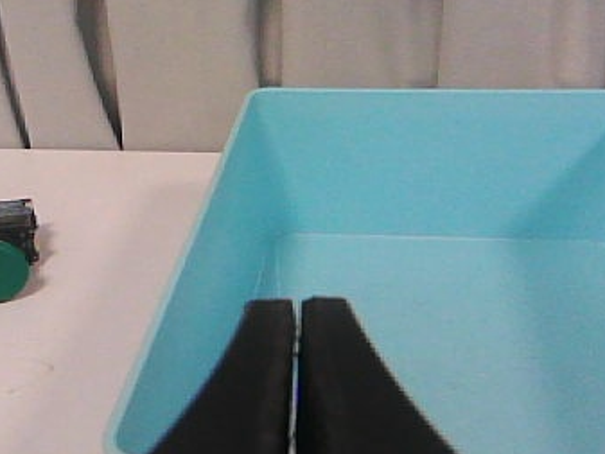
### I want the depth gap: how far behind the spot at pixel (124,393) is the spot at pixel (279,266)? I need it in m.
Approx. 0.258 meters

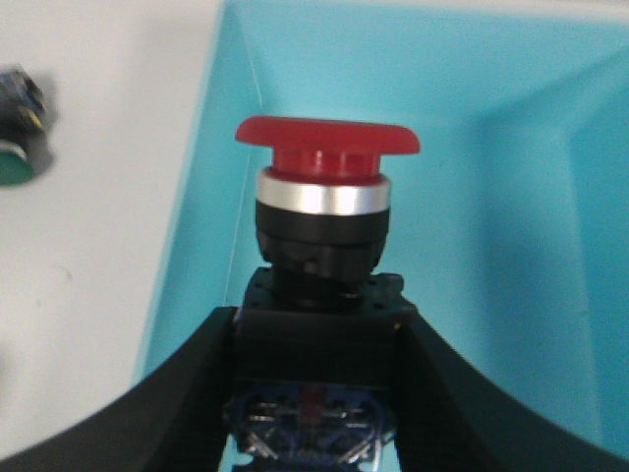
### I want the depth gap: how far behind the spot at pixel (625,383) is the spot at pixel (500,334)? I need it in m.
Approx. 0.047 meters

